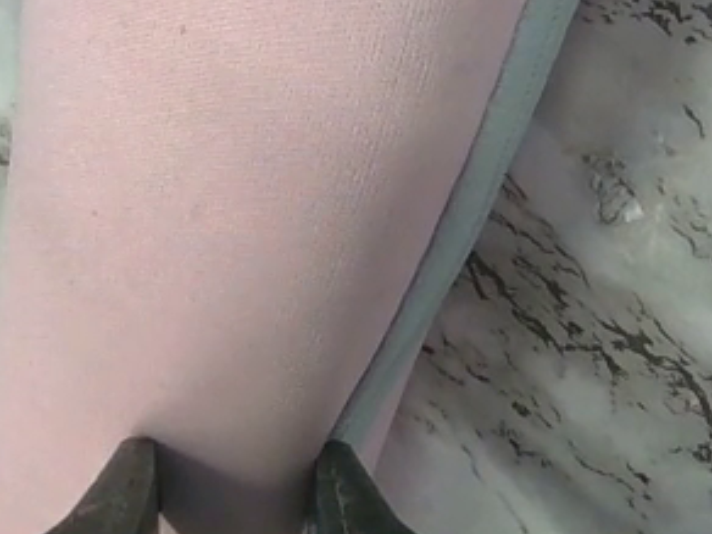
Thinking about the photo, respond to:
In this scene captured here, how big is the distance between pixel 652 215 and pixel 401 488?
0.070 m

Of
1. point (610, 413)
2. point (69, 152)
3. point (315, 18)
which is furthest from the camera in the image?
point (610, 413)

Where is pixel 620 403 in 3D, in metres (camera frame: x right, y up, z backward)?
(0.041, -0.021, -0.149)

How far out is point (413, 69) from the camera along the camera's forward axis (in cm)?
10.6

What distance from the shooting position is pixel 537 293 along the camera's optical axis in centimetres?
15.4

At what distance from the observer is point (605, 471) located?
0.502ft

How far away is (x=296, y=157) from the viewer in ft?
0.371

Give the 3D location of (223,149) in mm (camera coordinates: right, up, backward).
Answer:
(-16, 14, -117)

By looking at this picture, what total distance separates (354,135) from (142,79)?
0.029m

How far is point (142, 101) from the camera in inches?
4.74

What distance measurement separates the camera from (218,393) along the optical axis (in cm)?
12.9

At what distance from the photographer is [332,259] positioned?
11.7cm

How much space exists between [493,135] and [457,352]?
0.192ft

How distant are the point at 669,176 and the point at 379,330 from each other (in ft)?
0.159

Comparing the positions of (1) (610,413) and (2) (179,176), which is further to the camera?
(1) (610,413)

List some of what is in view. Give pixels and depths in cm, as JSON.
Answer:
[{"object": "pink umbrella", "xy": [259, 64], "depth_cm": 11.1}]

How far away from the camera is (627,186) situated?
0.468 feet

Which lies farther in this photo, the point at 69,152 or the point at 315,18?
the point at 69,152
